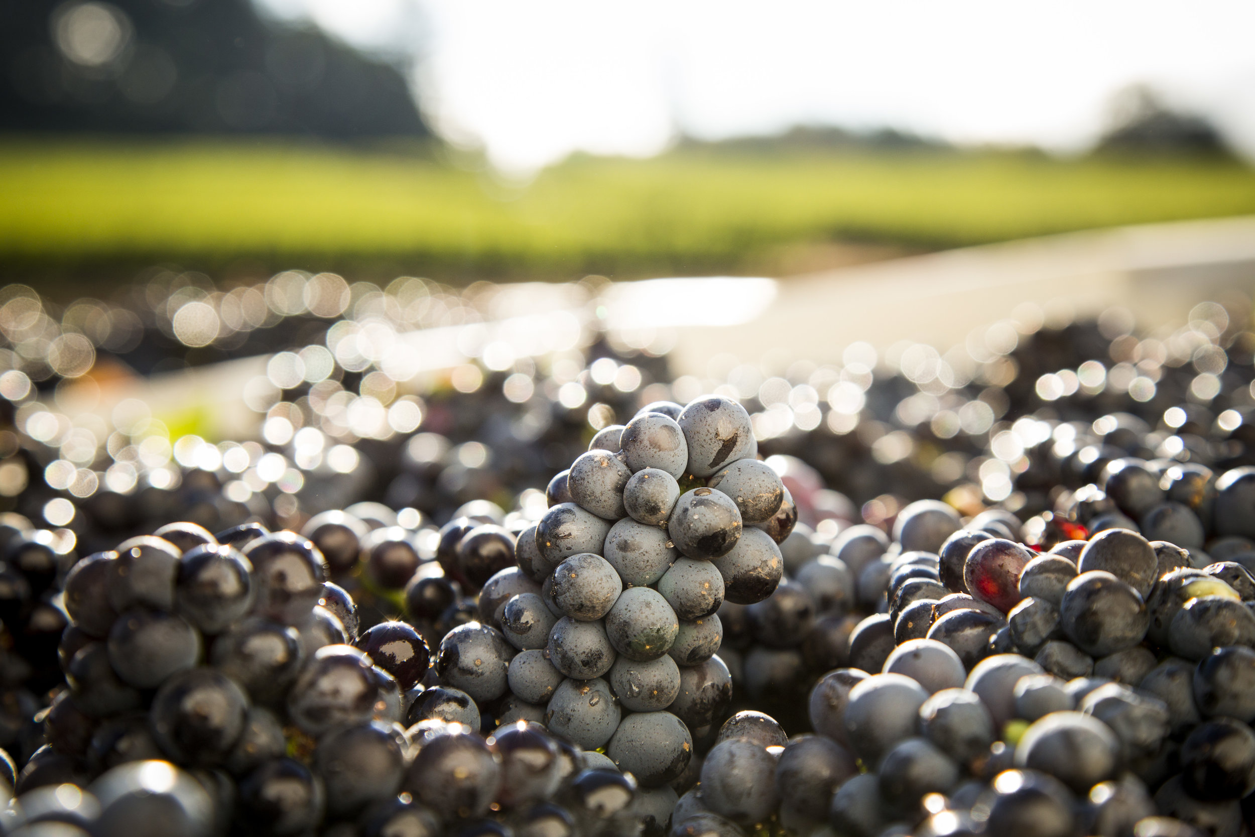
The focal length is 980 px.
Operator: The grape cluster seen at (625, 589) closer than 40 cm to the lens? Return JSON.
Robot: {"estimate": true}
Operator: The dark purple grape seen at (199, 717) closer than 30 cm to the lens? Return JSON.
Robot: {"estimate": true}
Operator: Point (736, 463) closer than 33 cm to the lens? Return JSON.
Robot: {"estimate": true}
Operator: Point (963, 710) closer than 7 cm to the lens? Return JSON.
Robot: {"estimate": false}
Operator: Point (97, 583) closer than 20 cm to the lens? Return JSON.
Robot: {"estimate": true}
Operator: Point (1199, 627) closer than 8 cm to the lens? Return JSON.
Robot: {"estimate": false}
